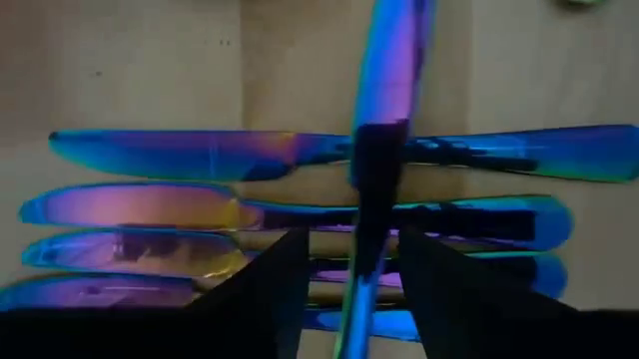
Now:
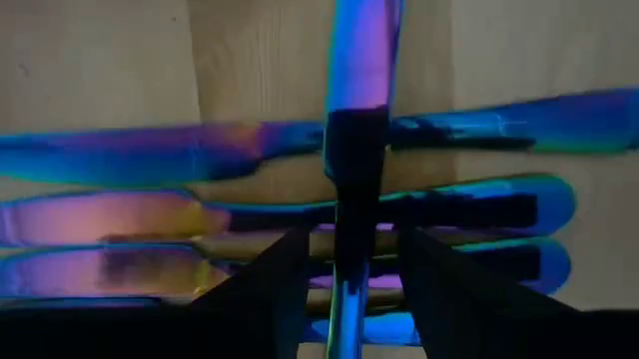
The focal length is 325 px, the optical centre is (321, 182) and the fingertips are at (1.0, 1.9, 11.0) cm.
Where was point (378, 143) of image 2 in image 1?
[398, 155]
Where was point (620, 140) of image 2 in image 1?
[620, 169]
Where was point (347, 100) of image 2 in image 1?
[373, 113]
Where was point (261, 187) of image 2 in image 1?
[291, 190]
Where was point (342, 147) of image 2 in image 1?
[366, 156]
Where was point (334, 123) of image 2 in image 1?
[360, 134]
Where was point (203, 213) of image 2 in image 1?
[237, 209]
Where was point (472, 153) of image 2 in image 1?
[483, 173]
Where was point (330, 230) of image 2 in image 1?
[350, 231]
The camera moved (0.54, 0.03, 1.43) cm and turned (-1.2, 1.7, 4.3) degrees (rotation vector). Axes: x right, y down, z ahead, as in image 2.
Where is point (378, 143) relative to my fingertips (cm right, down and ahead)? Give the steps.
Match in image 1: (398, 155)
Lens distortion: small
Without the rotation = (398, 155) rotated by (1.2, -1.7, -4.3) degrees = (386, 143)
Parallax in x = 386 - 378 = 8 px, too small to triangulate
Depth ~ 10.6 cm
Right of the camera = (x - centre x) * depth / focal length = (378 - 321) * 10.6 / 325 = 1.9 cm
Down from the camera = (y - centre y) * depth / focal length = (143 - 182) * 10.6 / 325 = -1.3 cm
Offset = (right, down, depth) - fingertips = (1.9, -1.3, 10.6) - (1.0, 1.9, 11.0) = (0.9, -3.2, -0.4) cm
Between the fingers? no
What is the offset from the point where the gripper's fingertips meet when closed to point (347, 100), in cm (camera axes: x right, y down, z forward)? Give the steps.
Match in image 1: (373, 113)
Lens distortion: small
Without the rotation = (373, 113) rotated by (1.2, -1.7, -4.3) degrees = (358, 103)
Parallax in x = 358 - 347 = 11 px
Pixels from centre = 358 - 321 = 37 px
Depth = (focal length * move right - pixels from centre * move ahead) / parallax = (325 * 0.54 - 37 * 1.43) / 11 = (175.5 - 52.91) / 11 = 122.59 / 11 = 11.1 cm
Right of the camera = (x - centre x) * depth / focal length = (347 - 321) * 11.1 / 325 = 0.9 cm
Down from the camera = (y - centre y) * depth / focal length = (100 - 182) * 11.1 / 325 = -2.8 cm
Offset = (right, down, depth) - fingertips = (0.9, -2.8, 11.1) - (1.0, 1.9, 11.0) = (-0.1, -4.7, 0.1) cm
Between the fingers? no
